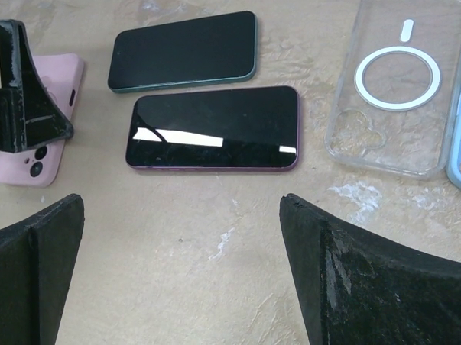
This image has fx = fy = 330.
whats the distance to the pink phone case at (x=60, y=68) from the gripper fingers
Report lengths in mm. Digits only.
281
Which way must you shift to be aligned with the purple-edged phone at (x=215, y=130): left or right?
right
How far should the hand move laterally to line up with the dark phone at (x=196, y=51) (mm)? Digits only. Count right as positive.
12
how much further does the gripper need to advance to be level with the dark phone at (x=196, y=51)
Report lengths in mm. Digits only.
194
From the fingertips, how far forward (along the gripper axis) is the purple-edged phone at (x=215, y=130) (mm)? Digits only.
114
